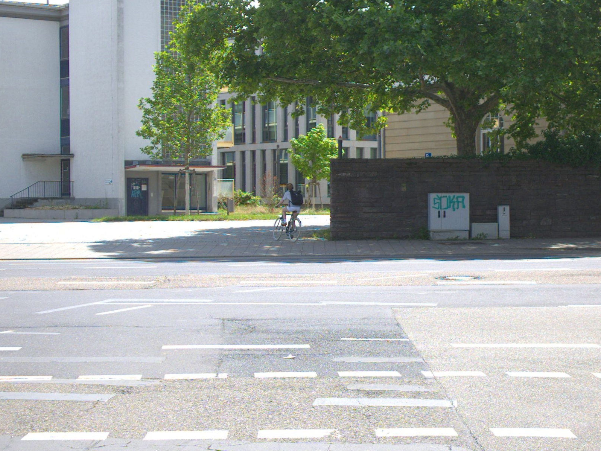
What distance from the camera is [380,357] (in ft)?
38.1

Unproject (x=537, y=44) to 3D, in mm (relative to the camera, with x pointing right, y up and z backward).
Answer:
(5776, 4370, -31339)

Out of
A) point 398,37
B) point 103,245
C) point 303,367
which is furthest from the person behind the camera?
point 103,245

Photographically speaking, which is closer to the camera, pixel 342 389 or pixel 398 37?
pixel 342 389

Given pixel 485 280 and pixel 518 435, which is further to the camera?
pixel 485 280

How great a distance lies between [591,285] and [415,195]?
1798cm

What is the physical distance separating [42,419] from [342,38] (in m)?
28.1

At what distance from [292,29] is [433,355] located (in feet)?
79.0

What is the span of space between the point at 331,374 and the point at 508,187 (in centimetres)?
2753

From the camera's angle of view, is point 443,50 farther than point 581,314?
Yes

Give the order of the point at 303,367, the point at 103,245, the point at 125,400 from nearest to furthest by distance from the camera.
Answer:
1. the point at 125,400
2. the point at 303,367
3. the point at 103,245

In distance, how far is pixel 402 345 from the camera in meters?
12.4

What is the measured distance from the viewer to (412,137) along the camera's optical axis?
201 ft

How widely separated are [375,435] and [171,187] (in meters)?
59.8

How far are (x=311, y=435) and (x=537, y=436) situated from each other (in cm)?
141

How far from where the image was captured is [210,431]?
8183mm

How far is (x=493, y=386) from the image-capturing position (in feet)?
32.7

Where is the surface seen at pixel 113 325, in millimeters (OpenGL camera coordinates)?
(-2094, -1112, -14438)

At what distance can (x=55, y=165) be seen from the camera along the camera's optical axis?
2778 inches

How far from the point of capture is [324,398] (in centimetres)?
939

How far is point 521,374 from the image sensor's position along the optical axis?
10696 mm

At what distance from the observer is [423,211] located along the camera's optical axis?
122 feet

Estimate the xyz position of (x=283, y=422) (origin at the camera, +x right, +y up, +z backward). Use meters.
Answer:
(-0.11, -1.27, -8.39)
